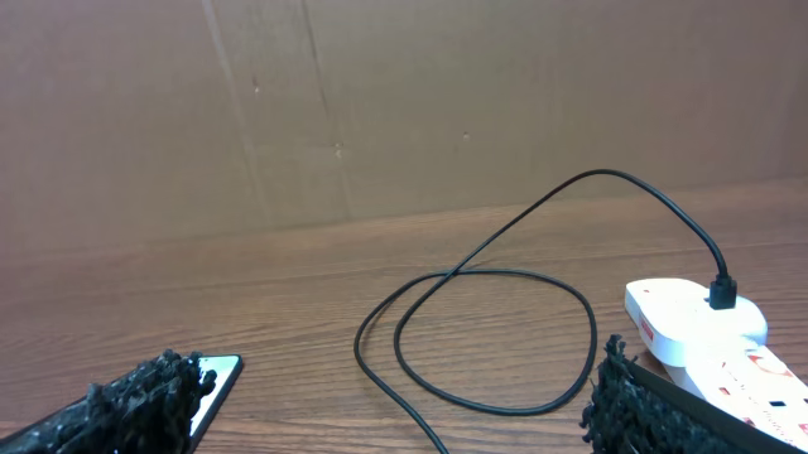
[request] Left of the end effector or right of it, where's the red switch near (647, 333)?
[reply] right
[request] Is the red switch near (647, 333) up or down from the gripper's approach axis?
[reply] down
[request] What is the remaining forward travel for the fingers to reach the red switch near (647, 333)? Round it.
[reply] 17 cm
